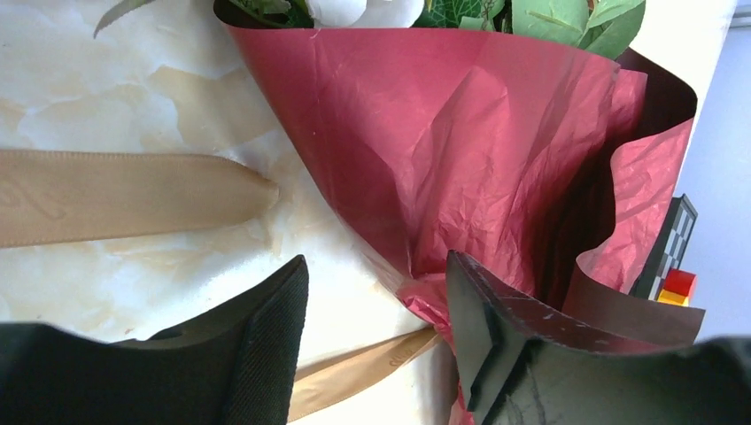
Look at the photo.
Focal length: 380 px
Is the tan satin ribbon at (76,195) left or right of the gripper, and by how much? The lateral offset of the tan satin ribbon at (76,195) from the gripper fingertips is 9.0 centimeters to the left.
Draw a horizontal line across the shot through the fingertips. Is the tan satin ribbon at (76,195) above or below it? The tan satin ribbon at (76,195) appears above the fingertips in the shot.
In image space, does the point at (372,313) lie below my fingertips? Yes.
